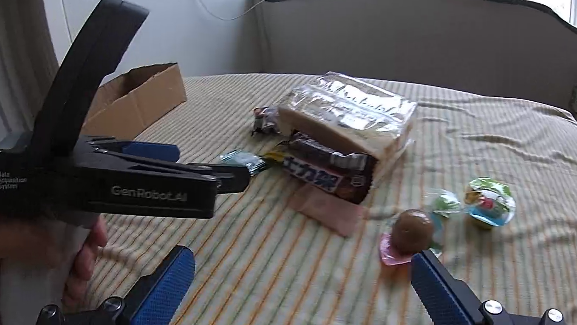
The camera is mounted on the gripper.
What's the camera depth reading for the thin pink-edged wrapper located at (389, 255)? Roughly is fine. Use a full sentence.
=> The estimated depth of the thin pink-edged wrapper located at (389, 255) from the camera is 14cm.
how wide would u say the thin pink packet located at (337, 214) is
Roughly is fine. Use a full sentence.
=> The width of the thin pink packet located at (337, 214) is 2cm.
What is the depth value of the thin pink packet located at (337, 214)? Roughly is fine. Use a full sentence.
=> The picture puts the thin pink packet located at (337, 214) at a depth of 17cm.
